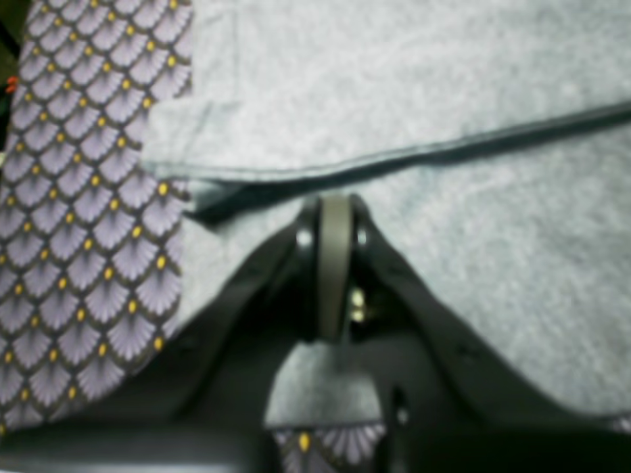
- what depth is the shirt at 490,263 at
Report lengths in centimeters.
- Around 11.2 centimeters.
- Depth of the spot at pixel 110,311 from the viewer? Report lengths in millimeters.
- Around 190 millimeters.
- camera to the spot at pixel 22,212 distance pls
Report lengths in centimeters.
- Around 24.2 centimeters.
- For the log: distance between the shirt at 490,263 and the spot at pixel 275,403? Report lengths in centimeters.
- Around 9.1 centimeters.
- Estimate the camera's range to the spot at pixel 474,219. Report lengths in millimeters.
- Around 117 millimeters.
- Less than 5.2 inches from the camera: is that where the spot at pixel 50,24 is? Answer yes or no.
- No.
